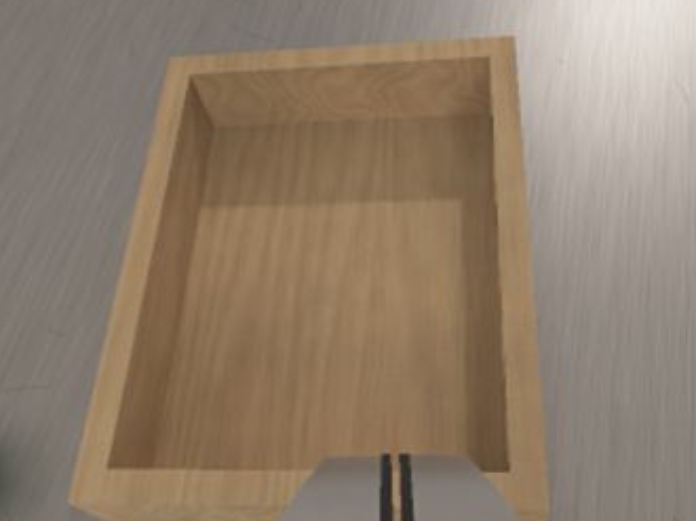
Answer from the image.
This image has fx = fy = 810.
So how far is point (1, 287) from the tray at (319, 285)?
0.102 meters

In terms of depth, which comes first from the camera: point (108, 1) or the tray at (319, 285)?
the tray at (319, 285)

Length of the straight line joining point (338, 393) and point (621, 408)?
0.073 meters

Depth reading at point (167, 330)?
0.227 meters

If I drew a straight line from point (167, 330) to point (519, 247), how long would it be?
0.099 meters

Given point (1, 287) and point (338, 393), return the one closer to the camera.
point (338, 393)

Of point (104, 230) and point (621, 408), which lies nearer to the camera?
point (621, 408)

distance from camera to point (519, 247)?
0.200 meters

